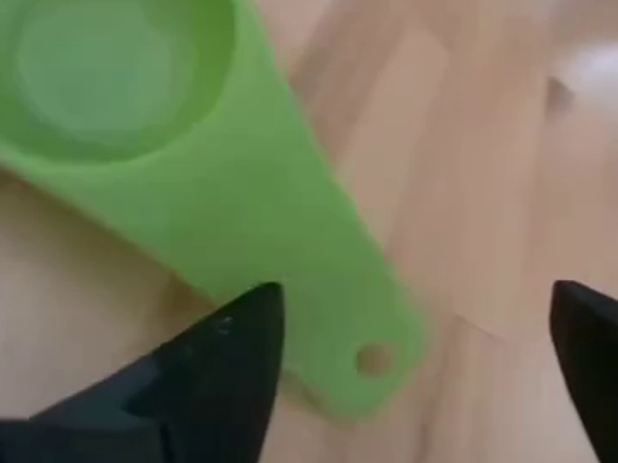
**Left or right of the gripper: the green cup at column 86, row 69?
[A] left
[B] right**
[A]

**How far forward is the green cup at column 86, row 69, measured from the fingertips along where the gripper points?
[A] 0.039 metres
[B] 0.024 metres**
[B]

